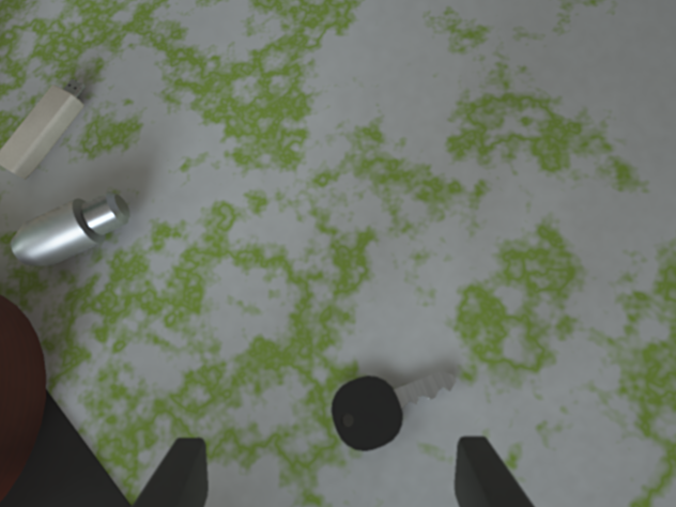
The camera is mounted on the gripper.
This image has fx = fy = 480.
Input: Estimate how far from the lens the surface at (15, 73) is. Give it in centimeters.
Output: 22.8
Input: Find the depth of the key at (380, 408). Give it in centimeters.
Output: 15.2
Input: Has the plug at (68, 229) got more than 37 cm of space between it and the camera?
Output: no
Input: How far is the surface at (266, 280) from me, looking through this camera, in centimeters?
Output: 17.5
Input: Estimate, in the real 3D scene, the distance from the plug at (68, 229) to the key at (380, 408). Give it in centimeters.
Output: 12.7
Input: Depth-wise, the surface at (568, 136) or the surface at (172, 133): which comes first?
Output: surface at (568, 136)
